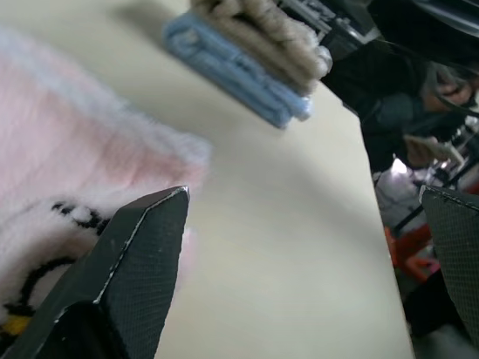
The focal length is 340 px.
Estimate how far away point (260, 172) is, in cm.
27.5
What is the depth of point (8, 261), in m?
0.08
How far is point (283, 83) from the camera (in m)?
0.35
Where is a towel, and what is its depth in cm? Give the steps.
Location: (190, 39)
Edge pixels: (169, 23), (301, 120)
Size in the image = sqrt((301 - 169)^2 + (120 - 23)^2) = 164 px
Real size: about 15.7 cm
Depth = focal length * real size / size in the image = 340 * 15.7 / 164 = 32.5 cm
